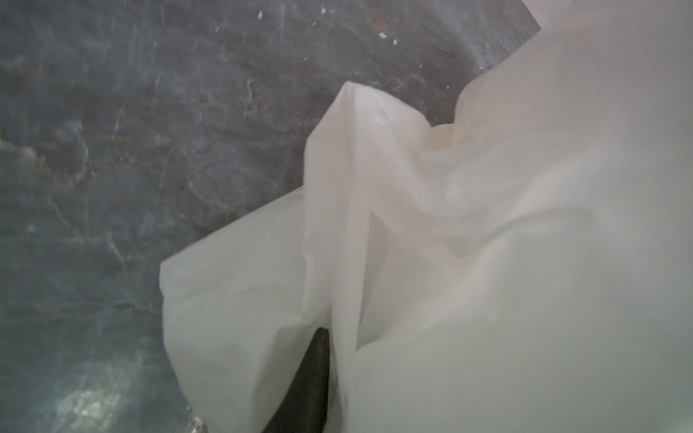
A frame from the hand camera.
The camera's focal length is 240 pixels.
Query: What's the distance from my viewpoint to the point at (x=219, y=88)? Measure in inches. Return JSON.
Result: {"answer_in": 6}
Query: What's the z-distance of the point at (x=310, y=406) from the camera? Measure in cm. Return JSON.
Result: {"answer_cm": 6}
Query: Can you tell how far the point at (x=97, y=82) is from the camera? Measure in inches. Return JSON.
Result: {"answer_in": 5}
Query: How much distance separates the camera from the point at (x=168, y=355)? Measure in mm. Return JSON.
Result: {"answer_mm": 119}
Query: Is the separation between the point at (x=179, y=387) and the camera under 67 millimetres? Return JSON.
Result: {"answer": false}
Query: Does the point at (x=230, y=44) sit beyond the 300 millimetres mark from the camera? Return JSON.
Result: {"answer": false}
